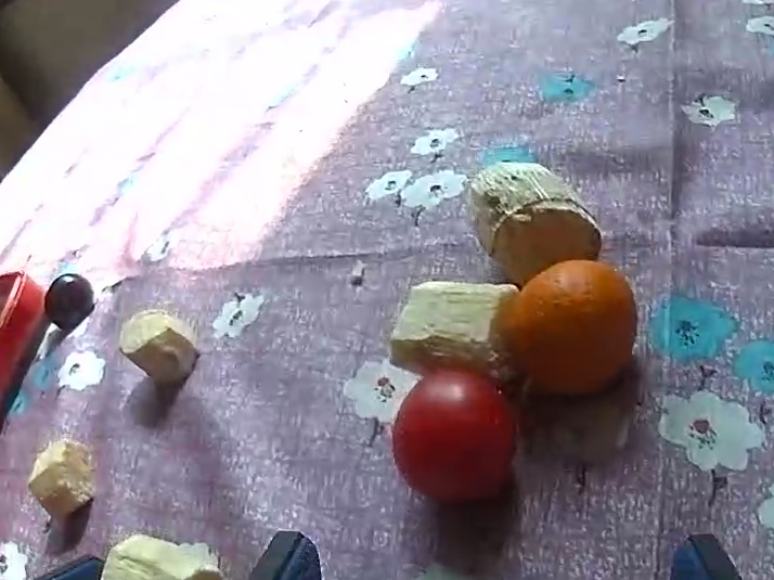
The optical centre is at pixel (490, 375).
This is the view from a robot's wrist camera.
Prompt: Using the camera axes x right, y down, z forward, what are the x, y, z coordinates of the pale block-shaped chunk in centimeters?
Response: (-1.0, -1.1, 17.6)

